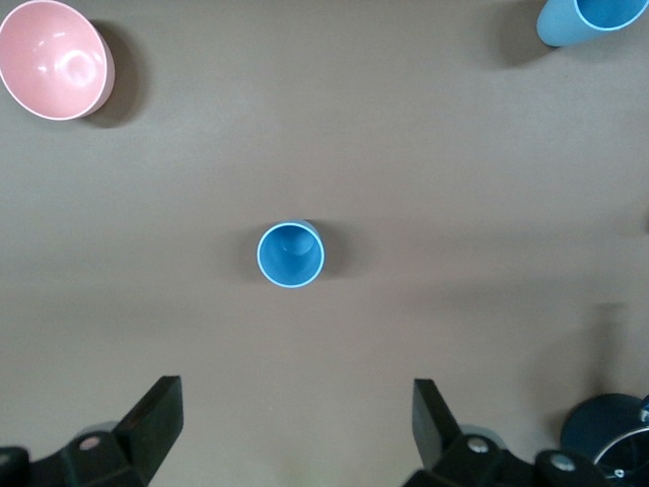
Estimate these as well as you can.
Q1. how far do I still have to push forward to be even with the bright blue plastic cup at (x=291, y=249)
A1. 399mm.

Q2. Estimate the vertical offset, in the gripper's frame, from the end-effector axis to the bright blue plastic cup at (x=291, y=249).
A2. Up: 8mm.

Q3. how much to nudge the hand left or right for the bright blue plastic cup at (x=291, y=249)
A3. Left: 36mm.

